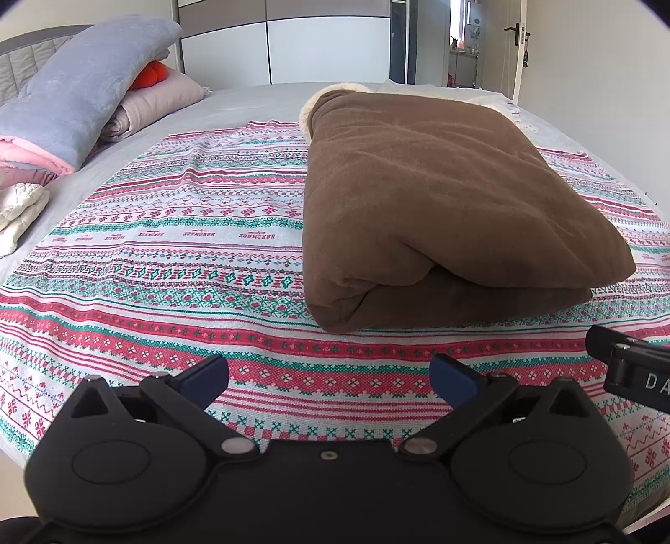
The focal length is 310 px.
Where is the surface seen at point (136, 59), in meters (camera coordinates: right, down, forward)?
(-0.619, -0.730, 0.661)

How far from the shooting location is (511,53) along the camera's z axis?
1.408 metres

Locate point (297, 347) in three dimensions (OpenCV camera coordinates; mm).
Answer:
(-21, 43, 213)

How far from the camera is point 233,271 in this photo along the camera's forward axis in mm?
275

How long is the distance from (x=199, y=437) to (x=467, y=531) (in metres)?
0.059

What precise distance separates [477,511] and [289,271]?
0.246 meters

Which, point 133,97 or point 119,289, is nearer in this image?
point 119,289

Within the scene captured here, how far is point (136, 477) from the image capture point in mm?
44

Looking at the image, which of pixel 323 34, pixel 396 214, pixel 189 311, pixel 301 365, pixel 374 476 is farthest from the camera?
pixel 323 34

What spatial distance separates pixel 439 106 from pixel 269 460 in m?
0.412

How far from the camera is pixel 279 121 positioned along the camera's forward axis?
0.669m

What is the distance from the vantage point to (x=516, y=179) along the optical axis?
21.8 cm

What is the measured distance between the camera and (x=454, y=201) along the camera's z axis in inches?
7.12

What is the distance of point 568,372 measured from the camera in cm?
18.1

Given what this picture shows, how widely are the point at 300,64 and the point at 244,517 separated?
7.587ft

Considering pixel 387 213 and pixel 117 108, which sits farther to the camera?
pixel 117 108

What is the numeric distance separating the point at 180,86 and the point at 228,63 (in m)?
1.128

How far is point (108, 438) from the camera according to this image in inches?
2.06

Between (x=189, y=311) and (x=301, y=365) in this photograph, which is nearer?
(x=301, y=365)

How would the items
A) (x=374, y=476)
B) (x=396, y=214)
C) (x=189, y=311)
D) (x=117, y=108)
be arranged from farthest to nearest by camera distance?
(x=117, y=108)
(x=189, y=311)
(x=396, y=214)
(x=374, y=476)

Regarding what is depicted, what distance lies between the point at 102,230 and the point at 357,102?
39.0 cm

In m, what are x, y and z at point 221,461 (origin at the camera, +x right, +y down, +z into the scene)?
(-0.022, 0.037, 0.055)

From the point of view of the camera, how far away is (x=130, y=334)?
0.218 meters
